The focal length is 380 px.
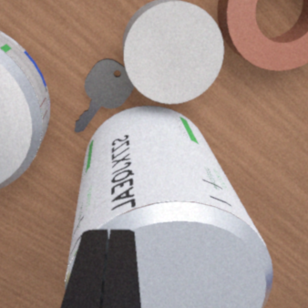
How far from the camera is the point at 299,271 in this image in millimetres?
280

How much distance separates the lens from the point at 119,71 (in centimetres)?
20.6

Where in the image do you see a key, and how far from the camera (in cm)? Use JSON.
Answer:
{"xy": [104, 89], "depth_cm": 20.6}

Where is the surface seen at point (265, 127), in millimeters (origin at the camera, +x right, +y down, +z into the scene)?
(67, -16, 229)

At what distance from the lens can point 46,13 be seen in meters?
0.19

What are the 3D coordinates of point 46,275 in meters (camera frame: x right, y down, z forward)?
(-0.075, 0.084, 0.259)

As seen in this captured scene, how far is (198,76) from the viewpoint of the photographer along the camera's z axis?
0.597 ft

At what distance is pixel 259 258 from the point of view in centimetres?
12.7

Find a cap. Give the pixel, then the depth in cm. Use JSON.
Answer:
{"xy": [172, 50], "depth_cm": 17.5}

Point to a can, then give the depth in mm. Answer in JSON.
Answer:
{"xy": [173, 217], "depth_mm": 118}

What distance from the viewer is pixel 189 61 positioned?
0.585 ft

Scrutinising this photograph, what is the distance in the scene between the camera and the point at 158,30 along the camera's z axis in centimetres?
17.1

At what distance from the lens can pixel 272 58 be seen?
0.19 metres
